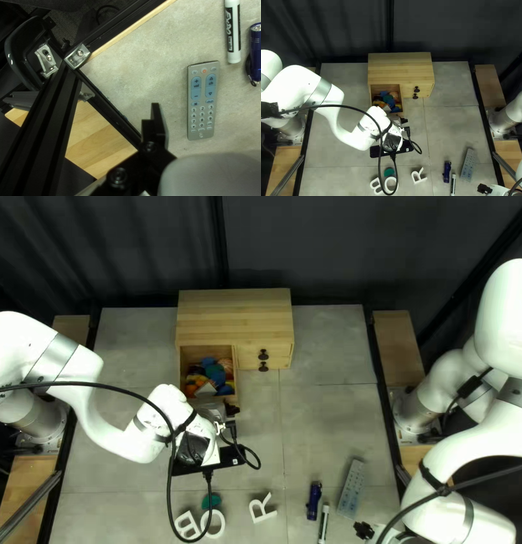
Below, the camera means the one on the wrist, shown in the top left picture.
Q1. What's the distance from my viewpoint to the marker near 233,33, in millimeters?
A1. 278 mm.

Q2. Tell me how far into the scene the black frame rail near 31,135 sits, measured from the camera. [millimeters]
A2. 168 mm.

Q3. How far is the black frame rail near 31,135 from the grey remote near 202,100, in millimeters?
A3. 259 mm.

